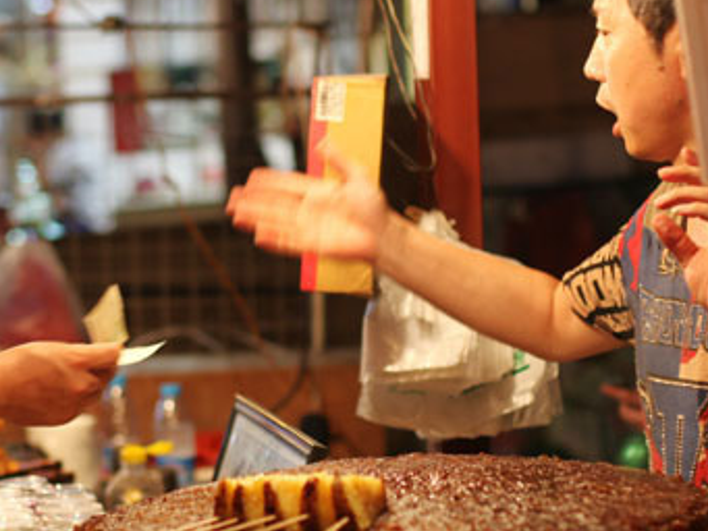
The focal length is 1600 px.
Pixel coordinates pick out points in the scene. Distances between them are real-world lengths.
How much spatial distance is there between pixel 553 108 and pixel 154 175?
219 inches

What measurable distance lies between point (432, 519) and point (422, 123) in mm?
1978

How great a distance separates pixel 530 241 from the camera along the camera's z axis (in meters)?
8.48

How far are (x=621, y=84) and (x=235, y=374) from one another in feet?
14.3

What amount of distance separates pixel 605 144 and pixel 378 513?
754cm

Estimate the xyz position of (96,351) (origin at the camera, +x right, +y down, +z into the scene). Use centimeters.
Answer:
(-38, 13, 237)

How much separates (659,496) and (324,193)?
0.68 m

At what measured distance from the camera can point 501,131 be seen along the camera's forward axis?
30.7 feet

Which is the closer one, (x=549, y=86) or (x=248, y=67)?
(x=549, y=86)

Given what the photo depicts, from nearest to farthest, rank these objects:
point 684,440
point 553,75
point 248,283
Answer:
point 684,440 → point 553,75 → point 248,283

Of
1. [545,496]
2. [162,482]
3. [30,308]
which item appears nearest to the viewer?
[545,496]

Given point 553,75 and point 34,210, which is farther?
point 34,210

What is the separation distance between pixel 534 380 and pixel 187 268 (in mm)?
7988

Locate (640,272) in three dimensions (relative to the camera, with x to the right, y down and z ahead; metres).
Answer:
(0.52, 0.01, 2.93)

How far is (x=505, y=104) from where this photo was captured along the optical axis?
9222 millimetres

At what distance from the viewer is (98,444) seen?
545cm

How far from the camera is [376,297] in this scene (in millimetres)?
3829

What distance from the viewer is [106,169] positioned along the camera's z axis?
1376cm

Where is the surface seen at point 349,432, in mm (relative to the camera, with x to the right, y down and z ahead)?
(-18, 663, 6347)

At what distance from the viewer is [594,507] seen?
2.10 meters

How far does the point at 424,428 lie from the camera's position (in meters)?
3.80

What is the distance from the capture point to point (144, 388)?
6917mm
